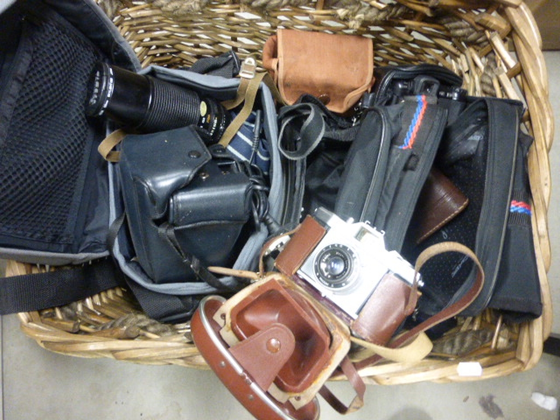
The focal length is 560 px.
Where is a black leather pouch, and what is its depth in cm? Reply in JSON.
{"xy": [180, 203], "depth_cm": 51.8}
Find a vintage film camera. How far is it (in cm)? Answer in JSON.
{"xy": [351, 273], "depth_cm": 49.2}
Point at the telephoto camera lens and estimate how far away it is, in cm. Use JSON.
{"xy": [152, 103], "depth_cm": 57.2}
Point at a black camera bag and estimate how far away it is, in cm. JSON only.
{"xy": [410, 174], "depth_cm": 55.5}
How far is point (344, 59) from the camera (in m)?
0.652
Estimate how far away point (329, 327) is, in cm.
48.7
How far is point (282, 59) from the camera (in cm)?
63.6
